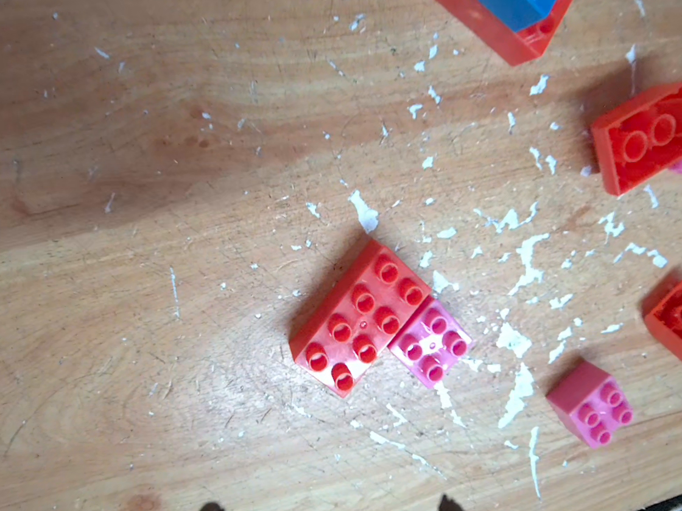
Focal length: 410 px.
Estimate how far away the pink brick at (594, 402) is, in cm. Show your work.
Real span ~ 3.4 cm
Opposite edges: (567, 427), (616, 383)
Apparent span = sqrt((616 - 567)**2 + (427 - 383)**2) = 66 px
Depth = focal length * real span / apparent span = 410 * 3.4 / 66 = 21.1 cm
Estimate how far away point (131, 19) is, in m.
0.154
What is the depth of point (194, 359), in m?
0.192
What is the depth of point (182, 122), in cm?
16.6
